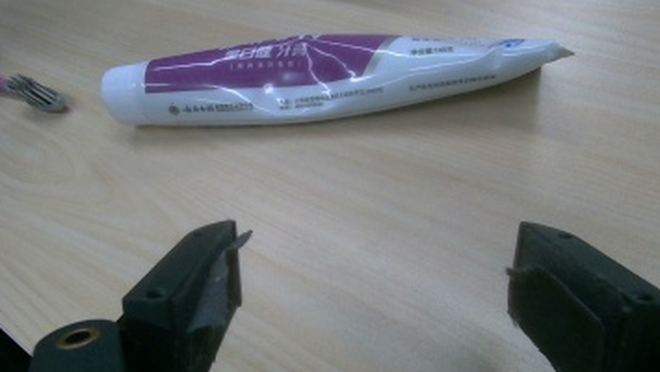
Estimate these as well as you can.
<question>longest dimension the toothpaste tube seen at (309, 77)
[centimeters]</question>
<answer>19.5 centimeters</answer>
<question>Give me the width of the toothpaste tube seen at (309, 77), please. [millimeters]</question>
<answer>35 millimeters</answer>
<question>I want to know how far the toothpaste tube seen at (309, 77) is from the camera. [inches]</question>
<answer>6.8 inches</answer>
